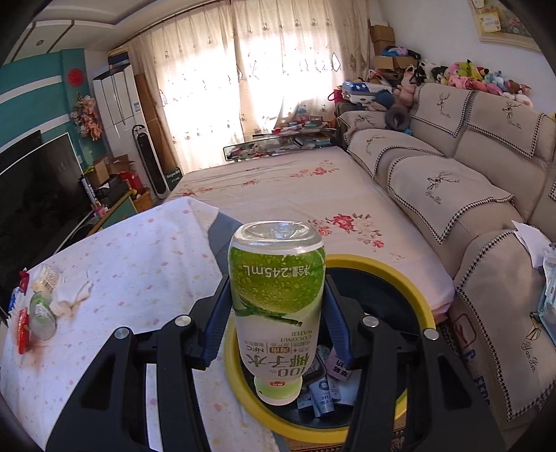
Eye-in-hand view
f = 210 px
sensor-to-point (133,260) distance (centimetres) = 27
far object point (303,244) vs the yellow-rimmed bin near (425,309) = yellow-rimmed bin near (425,309)
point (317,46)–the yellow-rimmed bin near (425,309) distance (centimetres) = 276
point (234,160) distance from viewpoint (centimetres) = 234
